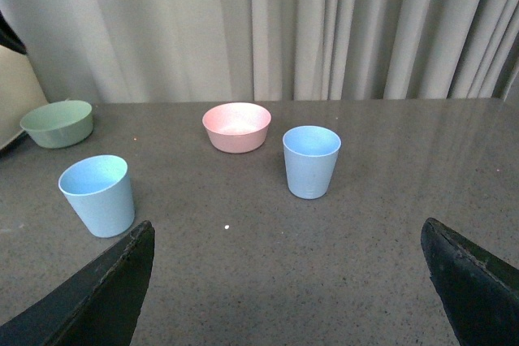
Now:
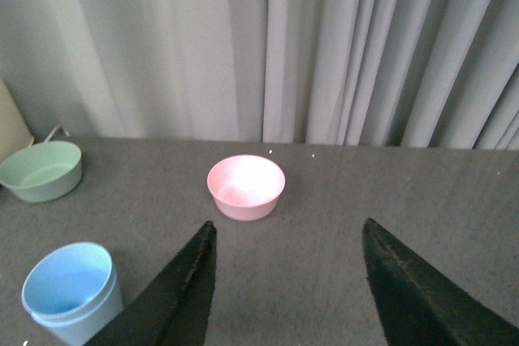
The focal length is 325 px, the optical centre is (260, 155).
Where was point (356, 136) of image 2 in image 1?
[338, 89]
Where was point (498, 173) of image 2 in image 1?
[468, 114]
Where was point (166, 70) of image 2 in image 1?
[164, 35]
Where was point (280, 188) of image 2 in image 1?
[267, 121]
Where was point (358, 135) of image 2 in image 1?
[340, 88]
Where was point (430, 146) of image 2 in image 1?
[408, 97]
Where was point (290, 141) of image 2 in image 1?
[279, 98]
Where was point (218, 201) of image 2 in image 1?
[211, 135]
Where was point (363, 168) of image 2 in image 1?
[345, 115]
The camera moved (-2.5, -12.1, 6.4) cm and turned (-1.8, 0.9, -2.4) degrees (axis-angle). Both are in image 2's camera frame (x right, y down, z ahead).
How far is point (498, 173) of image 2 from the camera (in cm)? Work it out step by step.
Match in image 1: (468, 114)
Lens distortion: small
Without the rotation = (468, 114) rotated by (1.8, -0.9, 2.4) degrees = (463, 113)
Shift in y = 113 − 173 = -60 px
Pixels from centre = 113 − 155 = -42 px
Depth = (focal length × move down − pixels from centre × move ahead) / shift = (325 × (-12.1) − (-42) × 6.4) / (-60) = (-3932.5 − (-268.8)) / (-60) = -3663.7 / (-60) = 61.1 cm
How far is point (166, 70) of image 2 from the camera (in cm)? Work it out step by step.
Match in image 1: (164, 35)
Lens distortion: small
Without the rotation = (164, 35) rotated by (1.8, -0.9, 2.4) degrees = (163, 19)
Shift in y = 19 − 70 = -51 px
Pixels from centre = 19 − 155 = -136 px
Depth = (focal length × move down − pixels from centre × move ahead) / shift = (325 × (-12.1) − (-136) × 6.4) / (-51) = (-3932.5 − (-870.4)) / (-51) = -3062.1 / (-51) = 60.0 cm
